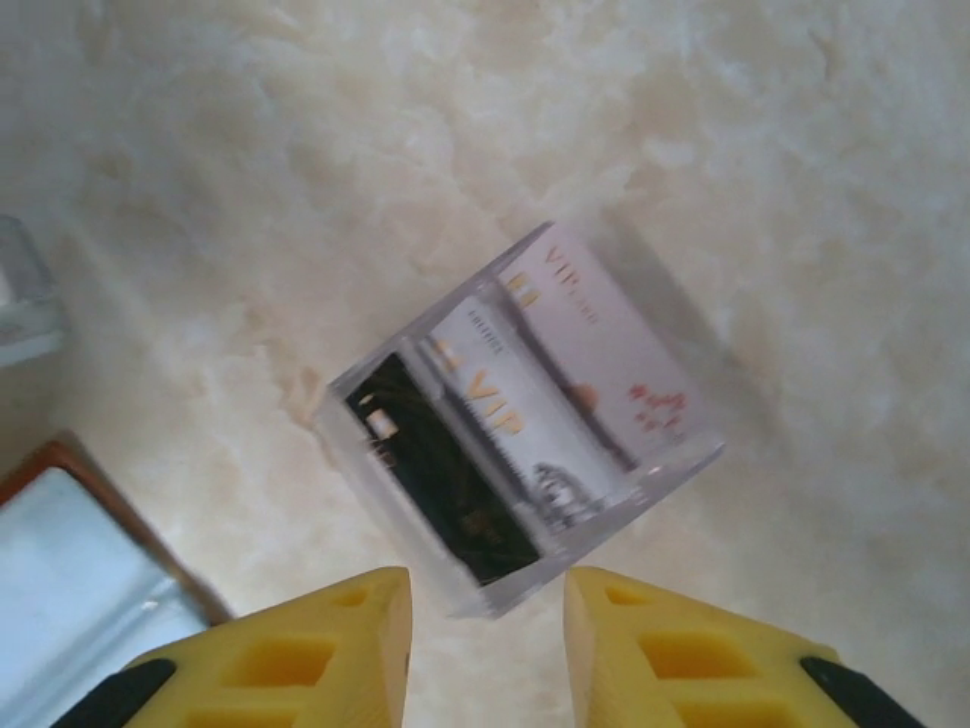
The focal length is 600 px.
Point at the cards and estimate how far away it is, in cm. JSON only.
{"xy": [523, 408], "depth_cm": 21.6}
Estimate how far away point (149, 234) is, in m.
0.263
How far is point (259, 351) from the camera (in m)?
0.259
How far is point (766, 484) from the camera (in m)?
0.271
